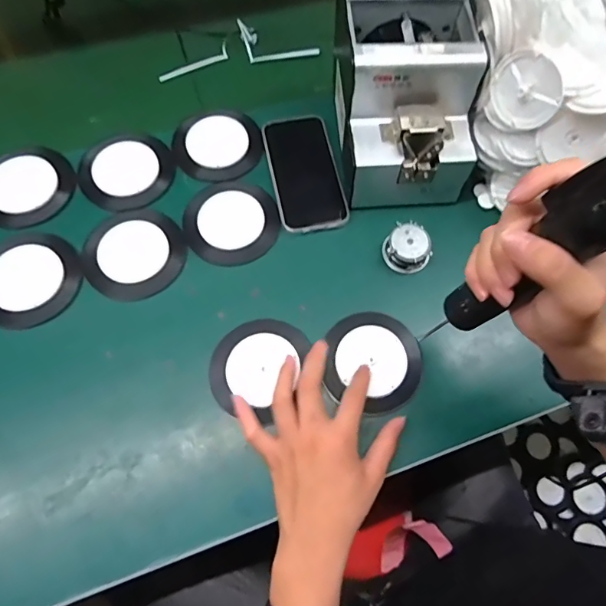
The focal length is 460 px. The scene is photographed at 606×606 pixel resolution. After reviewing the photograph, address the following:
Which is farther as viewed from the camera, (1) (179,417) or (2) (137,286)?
(2) (137,286)

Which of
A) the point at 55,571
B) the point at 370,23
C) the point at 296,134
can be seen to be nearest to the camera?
the point at 55,571

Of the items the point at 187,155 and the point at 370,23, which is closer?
the point at 370,23

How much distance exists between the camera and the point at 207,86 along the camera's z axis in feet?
1.96

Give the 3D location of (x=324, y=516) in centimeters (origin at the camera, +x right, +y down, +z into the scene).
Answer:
(1.8, 16.7, 36.1)

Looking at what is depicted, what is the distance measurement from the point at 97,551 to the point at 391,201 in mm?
425

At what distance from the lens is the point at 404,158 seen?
17.44 inches

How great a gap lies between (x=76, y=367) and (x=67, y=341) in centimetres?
2.8

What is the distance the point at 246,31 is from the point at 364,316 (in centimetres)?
41.0

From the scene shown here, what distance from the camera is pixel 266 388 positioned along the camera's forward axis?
43.8 cm

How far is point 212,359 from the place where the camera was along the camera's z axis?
457 millimetres

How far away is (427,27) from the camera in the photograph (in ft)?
1.51

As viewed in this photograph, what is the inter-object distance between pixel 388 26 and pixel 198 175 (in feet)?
0.84

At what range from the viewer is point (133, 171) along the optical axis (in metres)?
0.53

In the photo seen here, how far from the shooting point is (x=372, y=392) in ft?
1.42

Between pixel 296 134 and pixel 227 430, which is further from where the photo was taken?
pixel 296 134

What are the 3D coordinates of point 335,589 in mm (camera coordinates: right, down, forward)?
(26, 220, 355)

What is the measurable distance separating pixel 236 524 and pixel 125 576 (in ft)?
0.31

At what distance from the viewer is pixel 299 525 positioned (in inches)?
14.44

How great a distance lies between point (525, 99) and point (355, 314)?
25.3 centimetres

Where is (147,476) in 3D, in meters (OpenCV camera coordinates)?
(-0.136, 0.154, 0.425)

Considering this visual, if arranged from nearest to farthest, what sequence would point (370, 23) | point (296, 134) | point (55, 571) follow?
1. point (55, 571)
2. point (370, 23)
3. point (296, 134)

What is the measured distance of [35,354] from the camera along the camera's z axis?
1.526ft
